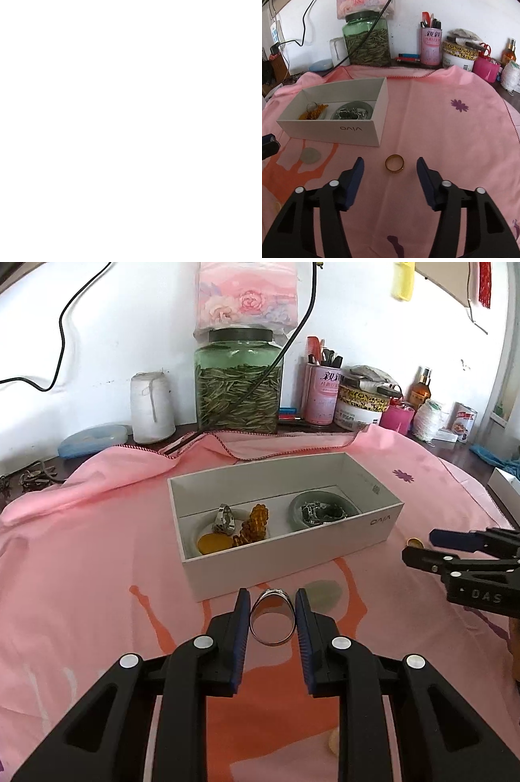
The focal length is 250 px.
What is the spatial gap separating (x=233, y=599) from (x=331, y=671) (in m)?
0.11

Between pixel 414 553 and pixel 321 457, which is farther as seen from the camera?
pixel 321 457

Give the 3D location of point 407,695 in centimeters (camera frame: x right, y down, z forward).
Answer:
(4.3, 5.0, 4.9)

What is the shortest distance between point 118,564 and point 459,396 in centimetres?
90.8

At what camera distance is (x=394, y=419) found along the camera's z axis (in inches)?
17.00

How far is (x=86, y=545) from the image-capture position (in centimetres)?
19.7

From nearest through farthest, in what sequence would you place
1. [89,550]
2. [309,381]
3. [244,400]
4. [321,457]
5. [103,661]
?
[103,661], [89,550], [321,457], [244,400], [309,381]

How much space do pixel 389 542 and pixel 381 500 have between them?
4.1 centimetres

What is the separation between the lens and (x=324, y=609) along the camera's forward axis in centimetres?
16.5

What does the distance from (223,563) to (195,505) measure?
93 millimetres

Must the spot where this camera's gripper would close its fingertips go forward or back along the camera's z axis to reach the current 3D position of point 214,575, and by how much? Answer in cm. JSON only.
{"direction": "forward", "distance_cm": 2.5}

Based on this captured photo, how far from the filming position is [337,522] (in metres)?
0.17

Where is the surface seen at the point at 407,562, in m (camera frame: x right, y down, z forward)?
(0.124, 0.033, 0.180)

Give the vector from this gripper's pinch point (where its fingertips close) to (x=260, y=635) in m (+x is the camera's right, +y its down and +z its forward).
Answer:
(-0.007, 0.033, 0.021)

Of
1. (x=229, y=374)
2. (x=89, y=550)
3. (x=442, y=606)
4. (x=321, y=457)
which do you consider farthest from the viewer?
(x=229, y=374)

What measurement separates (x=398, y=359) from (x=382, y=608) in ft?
1.83

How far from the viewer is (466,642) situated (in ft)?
0.43

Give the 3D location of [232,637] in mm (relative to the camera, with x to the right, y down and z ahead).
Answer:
(-10, 41, 82)

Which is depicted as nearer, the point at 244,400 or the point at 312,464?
the point at 312,464

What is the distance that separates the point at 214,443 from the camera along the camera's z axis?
29.9 centimetres

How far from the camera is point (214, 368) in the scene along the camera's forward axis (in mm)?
264

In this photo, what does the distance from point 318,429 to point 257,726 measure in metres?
0.44

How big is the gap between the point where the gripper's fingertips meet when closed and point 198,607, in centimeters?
6.4

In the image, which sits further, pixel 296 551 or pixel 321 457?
pixel 321 457

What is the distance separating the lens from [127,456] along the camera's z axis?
0.24m

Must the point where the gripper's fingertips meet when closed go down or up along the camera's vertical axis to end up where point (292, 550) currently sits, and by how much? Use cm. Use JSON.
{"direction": "up", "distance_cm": 2.1}

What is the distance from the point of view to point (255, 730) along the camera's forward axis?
10.2cm
